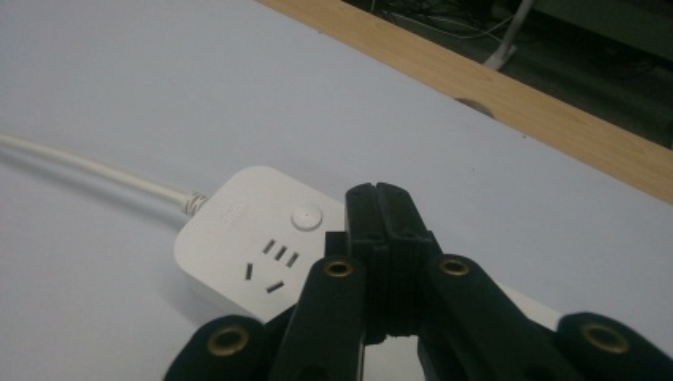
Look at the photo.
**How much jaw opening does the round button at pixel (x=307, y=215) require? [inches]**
0.5 in

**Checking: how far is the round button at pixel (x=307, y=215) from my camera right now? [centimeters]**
16.7 cm

